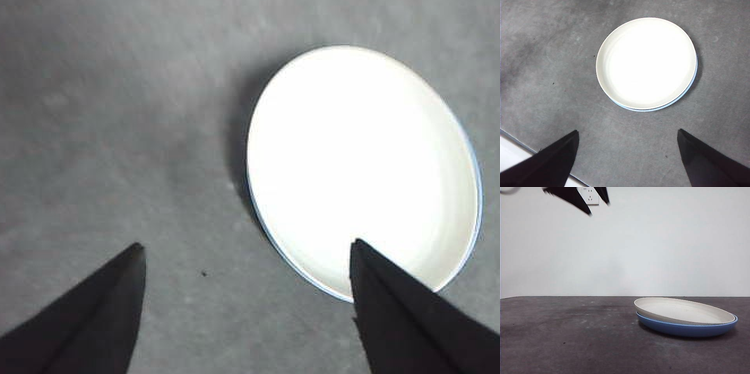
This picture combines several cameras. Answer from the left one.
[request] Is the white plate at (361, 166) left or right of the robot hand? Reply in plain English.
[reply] Should be right.
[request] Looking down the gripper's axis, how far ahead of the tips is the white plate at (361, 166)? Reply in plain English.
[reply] Roughly 29.1 cm ahead of the tips.
